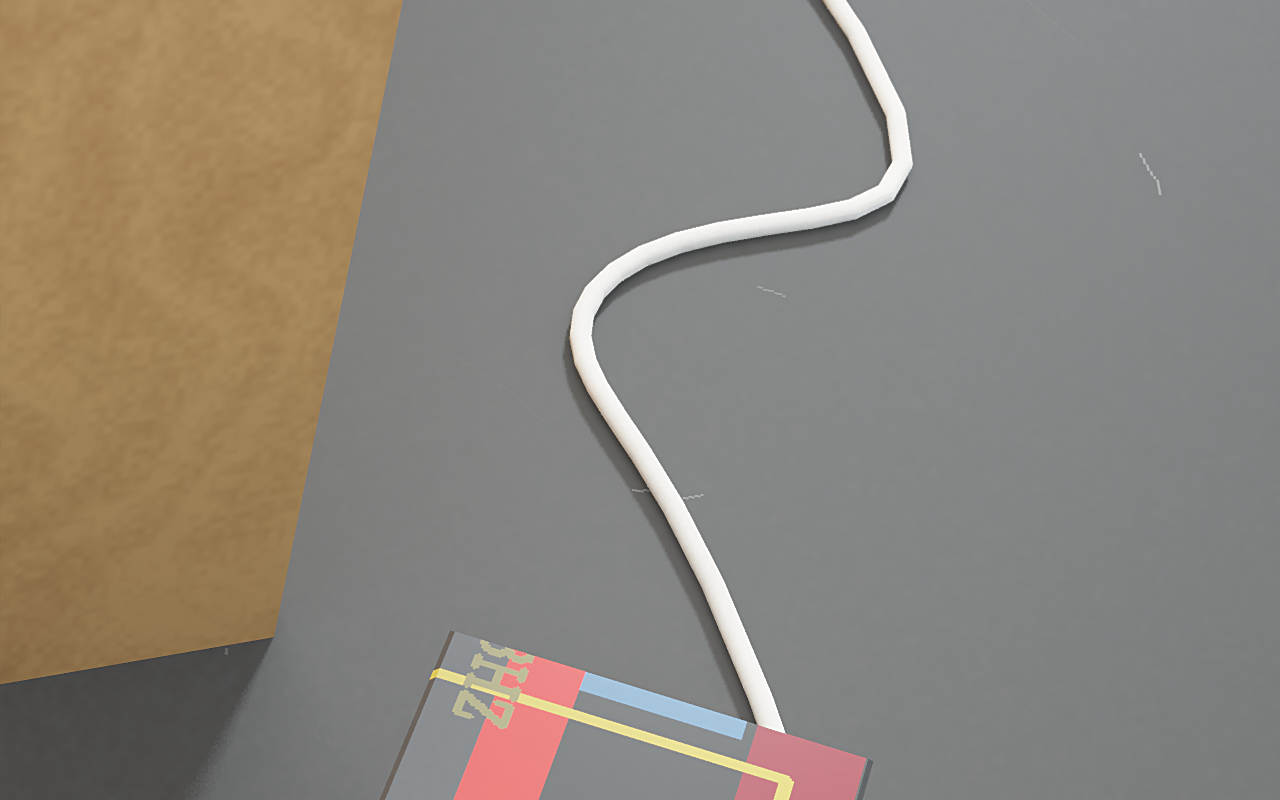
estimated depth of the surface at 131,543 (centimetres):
67.2
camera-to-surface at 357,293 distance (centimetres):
77.8
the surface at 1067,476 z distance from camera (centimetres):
77.8
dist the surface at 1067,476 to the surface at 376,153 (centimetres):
14.4
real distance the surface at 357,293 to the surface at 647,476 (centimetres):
6.8
